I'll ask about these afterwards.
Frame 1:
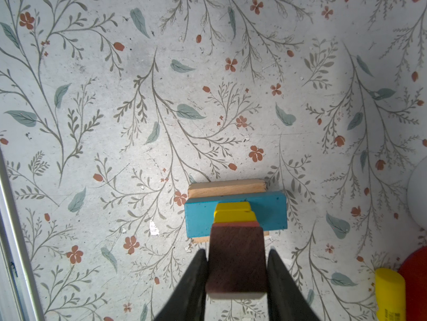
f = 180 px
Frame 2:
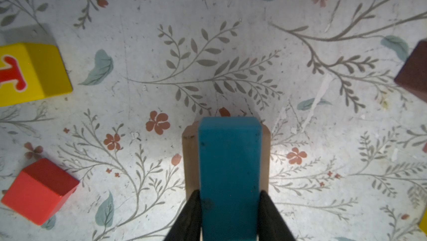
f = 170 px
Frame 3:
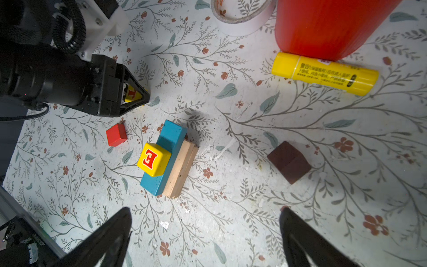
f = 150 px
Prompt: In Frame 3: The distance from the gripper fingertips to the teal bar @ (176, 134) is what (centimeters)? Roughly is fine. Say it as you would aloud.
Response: Eleven centimetres

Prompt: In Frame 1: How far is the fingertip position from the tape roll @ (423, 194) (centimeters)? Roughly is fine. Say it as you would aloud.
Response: Twenty-two centimetres

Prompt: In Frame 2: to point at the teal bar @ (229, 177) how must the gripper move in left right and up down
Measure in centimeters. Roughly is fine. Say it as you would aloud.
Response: Right zero centimetres, up three centimetres

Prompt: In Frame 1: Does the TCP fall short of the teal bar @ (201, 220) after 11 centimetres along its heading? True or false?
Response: False

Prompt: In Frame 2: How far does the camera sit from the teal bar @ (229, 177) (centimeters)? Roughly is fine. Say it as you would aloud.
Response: Seven centimetres

